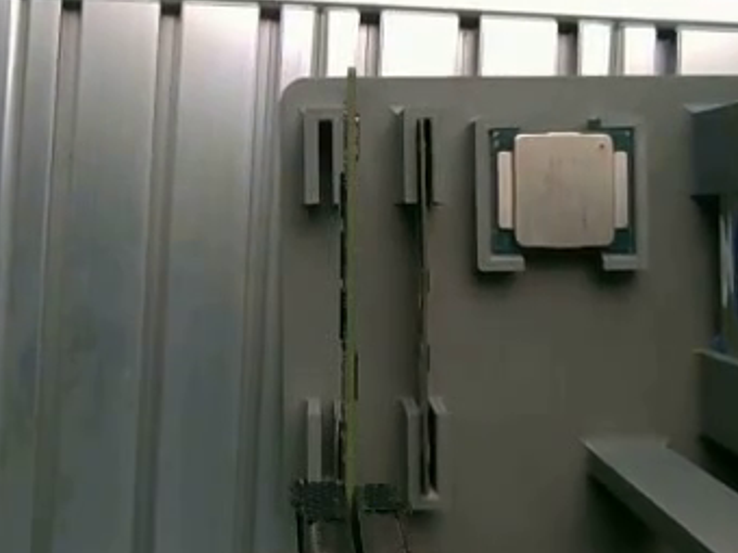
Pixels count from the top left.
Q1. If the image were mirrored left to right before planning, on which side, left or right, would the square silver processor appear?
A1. left

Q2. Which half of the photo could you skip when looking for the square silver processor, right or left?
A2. left

